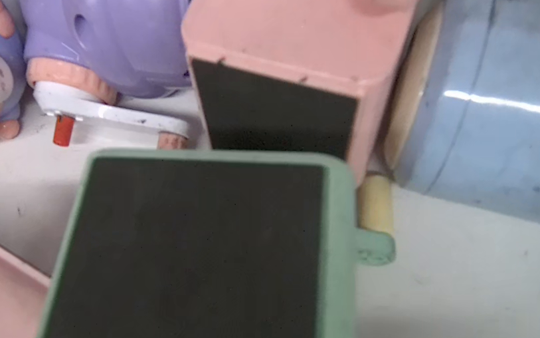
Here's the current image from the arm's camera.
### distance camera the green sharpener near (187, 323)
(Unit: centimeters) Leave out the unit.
6.6

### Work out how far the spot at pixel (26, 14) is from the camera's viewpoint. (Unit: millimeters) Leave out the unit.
151

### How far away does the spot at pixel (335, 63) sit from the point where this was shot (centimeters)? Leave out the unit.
10.9

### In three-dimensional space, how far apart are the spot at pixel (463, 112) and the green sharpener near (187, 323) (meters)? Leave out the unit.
0.086

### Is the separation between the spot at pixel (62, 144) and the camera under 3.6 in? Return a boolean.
False

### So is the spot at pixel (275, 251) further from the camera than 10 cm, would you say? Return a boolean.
False

